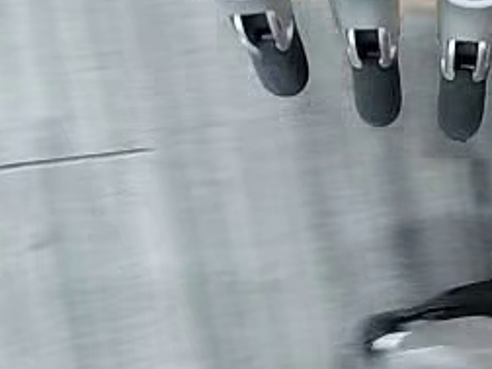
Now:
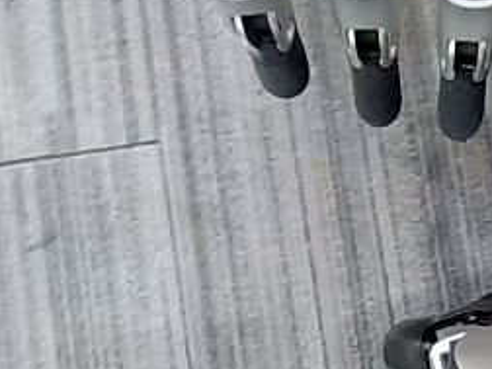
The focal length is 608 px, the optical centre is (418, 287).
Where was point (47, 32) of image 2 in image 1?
[35, 39]
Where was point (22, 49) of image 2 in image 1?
[11, 56]
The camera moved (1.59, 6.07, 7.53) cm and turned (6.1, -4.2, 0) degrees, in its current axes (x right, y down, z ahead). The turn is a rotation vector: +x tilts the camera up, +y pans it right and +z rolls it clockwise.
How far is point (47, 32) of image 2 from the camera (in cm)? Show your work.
Same point in image 1: (35, 39)
Lens distortion: small
Corrected for the turn = (35, 39) rotated by (-6.1, 4.2, 0) degrees = (107, 120)
Parallax in y = 120 − 32 = 88 px
Pixels from centre = 120 − 287 = -167 px
Depth = (focal length × move down − pixels from centre × move ahead) / parallax = (608 × 6.07 − (-167) × 7.53) / 88 = (3690.56 − (-1257.51)) / 88 = 4948.07 / 88 = 56.2 cm
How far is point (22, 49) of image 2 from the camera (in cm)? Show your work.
Same point in image 1: (11, 56)
Lens distortion: small
Corrected for the turn = (11, 56) rotated by (-6.1, 4.2, 0) degrees = (84, 136)
Parallax in y = 136 − 49 = 87 px
Pixels from centre = 136 − 287 = -151 px
Depth = (focal length × move down − pixels from centre × move ahead) / parallax = (608 × 6.07 − (-151) × 7.53) / 87 = (3690.56 − (-1137.03)) / 87 = 4827.59 / 87 = 55.5 cm
